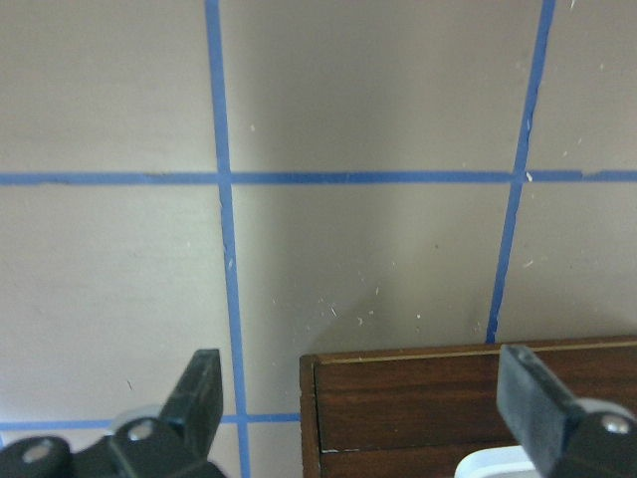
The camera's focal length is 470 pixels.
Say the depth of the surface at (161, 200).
37.2 centimeters.

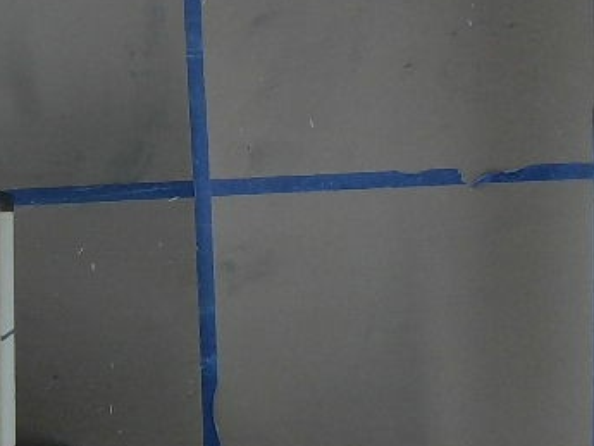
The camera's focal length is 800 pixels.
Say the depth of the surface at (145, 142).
46.1 centimeters.

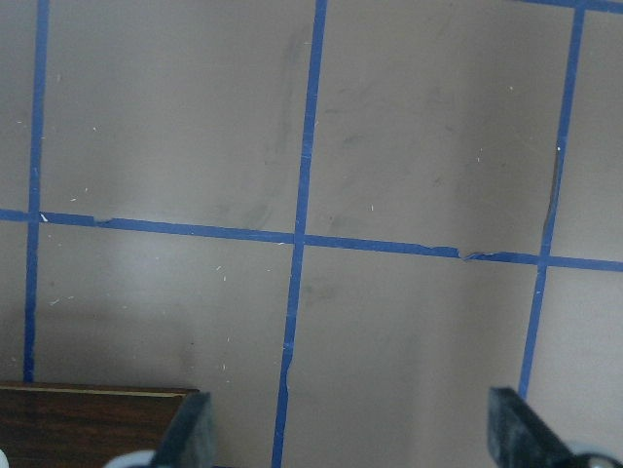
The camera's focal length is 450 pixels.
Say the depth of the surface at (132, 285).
42.6 centimeters.

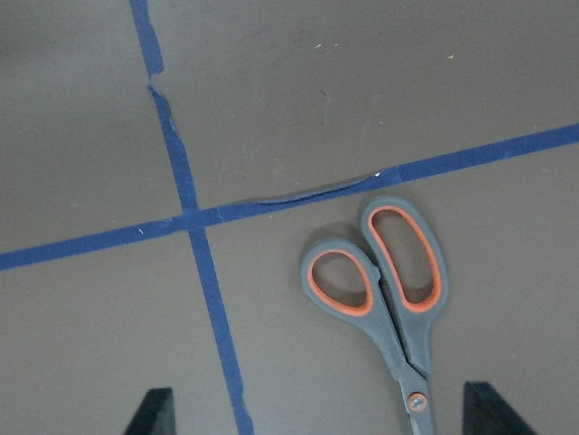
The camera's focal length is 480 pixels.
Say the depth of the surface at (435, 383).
28.2 centimeters.

